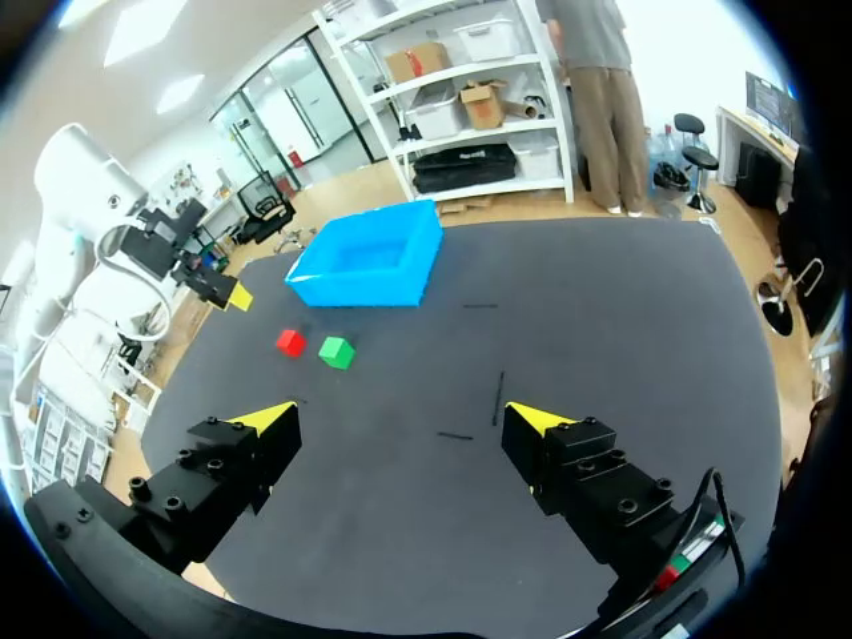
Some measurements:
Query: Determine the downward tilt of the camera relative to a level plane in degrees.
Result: 47°.
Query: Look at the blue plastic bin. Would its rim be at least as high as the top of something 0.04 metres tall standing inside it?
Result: Yes.
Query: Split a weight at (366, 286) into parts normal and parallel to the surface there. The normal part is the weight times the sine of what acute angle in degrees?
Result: 3°.
